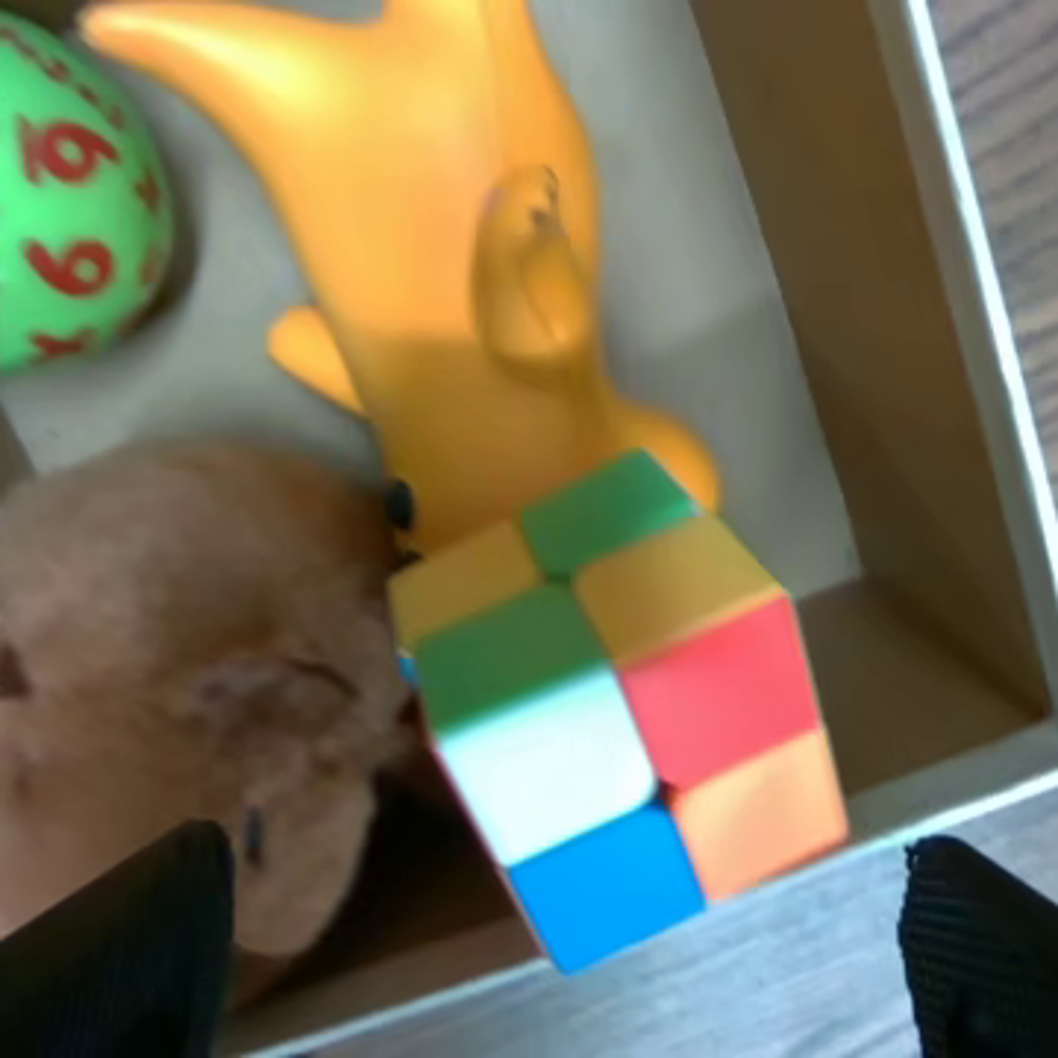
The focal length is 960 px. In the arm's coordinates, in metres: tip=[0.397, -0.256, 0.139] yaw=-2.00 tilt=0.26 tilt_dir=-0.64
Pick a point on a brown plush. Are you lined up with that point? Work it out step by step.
Brown plush: at (163, 671)
Going straight down, the gripper lands at: (554, 745)
Offset right in the image ≈ -0.058 m
Offset up in the image ≈ 0.003 m
Image right, in the arm's axes = (cos(yaw), sin(yaw)) = (cos(-2.00), sin(-2.00)) = (-0.416, -0.909)
Image up, in the arm's axes = (-sin(yaw), cos(yaw)) = (0.909, -0.416)
Move = offset right × image right + offset up × image up = -0.058 × (-0.416, -0.909) + 0.003 × (0.909, -0.416) = (0.027, 0.051) m
Goal = tip + move = (0.397, -0.256) + (0.027, 0.051) = (0.424, -0.205) m
Distance to move = √(0.027² + 0.051²) = 0.058 m
Lined up (within 0.02 m)? 0.058 ≥ 0.02, so no
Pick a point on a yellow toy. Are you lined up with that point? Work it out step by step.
Yellow toy: at (398, 116)
Going straight down, the gripper lands at: (554, 745)
Offset right in the image ≈ -0.025 m
Offset up in the image ≈ 0.088 m
Image right, in the arm's axes = (cos(yaw), sin(yaw)) = (cos(-2.00), sin(-2.00)) = (-0.416, -0.909)
Image up, in the arm's axes = (-sin(yaw), cos(yaw)) = (0.909, -0.416)
Move = offset right × image right + offset up × image up = -0.025 × (-0.416, -0.909) + 0.088 × (0.909, -0.416) = (0.090, -0.014) m
Goal = tip + move = (0.397, -0.256) + (0.090, -0.014) = (0.487, -0.270) m
Distance to move = √(0.090² + (-0.014)²) = 0.091 m
Lined up (within 0.02 m)? 0.091 ≥ 0.02, so no
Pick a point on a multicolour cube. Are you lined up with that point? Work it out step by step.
Multicolour cube: at (592, 621)
Going straight down, the gripper lands at: (554, 745)
Offset right in the image ≈ 0.005 m
Offset up in the image ≈ 0.015 m
Image right, in the arm's axes = (cos(yaw), sin(yaw)) = (cos(-2.00), sin(-2.00)) = (-0.416, -0.909)
Image up, in the arm's axes = (-sin(yaw), cos(yaw)) = (0.909, -0.416)
Move = offset right × image right + offset up × image up = 0.005 × (-0.416, -0.909) + 0.015 × (0.909, -0.416) = (0.012, -0.011) m
Goal = tip + move = (0.397, -0.256) + (0.012, -0.011) = (0.409, -0.267) m
Distance to move = √(0.012² + (-0.011)²) = 0.016 m
Lined up (within 0.02 m)? 0.016 < 0.02, so yes
